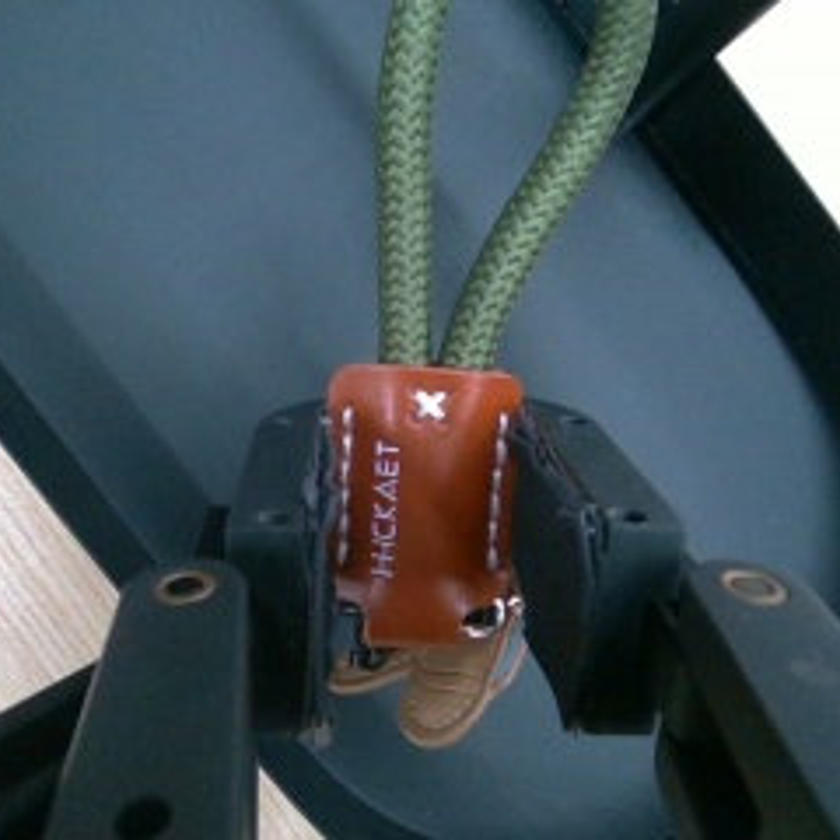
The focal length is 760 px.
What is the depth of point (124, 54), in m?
0.17
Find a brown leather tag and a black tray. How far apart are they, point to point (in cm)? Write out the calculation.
Brown leather tag: at (421, 418), depth ≈ 8.7 cm
Black tray: at (82, 166), depth ≈ 16.8 cm
Gap across the image ≈ 8.8 cm
Depth gap = 16.8 - 8.7 = 8.1 cm
Straight-line distance = sqrt(gap across the image^2 + depth gap^2) = sqrt(8.8^2 + 8.1^2) = 12.0 cm
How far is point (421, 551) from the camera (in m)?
0.09
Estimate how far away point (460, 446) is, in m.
0.09
